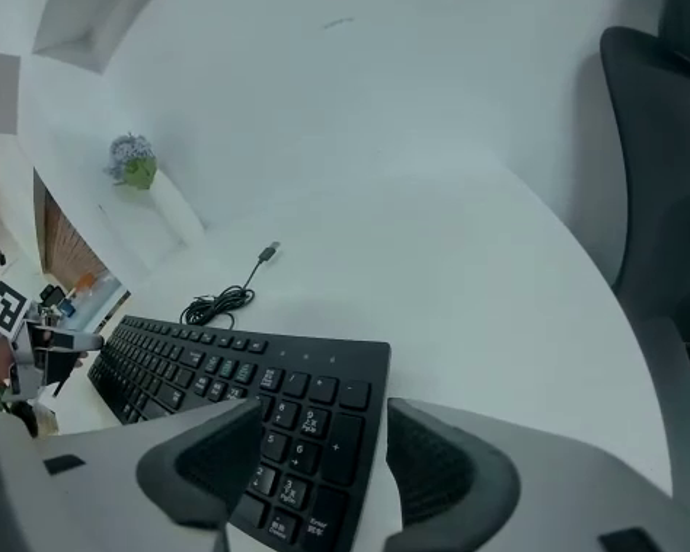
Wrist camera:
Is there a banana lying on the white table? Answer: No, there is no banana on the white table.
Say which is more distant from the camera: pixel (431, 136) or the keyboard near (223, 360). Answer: pixel (431, 136)
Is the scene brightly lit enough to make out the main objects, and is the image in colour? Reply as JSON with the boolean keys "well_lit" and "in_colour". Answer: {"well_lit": true, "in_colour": true}
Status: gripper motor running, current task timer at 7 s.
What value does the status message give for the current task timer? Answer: The current task timer is at 7 s.
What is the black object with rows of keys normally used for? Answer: It is normally used for typing text and numbers into a computer.
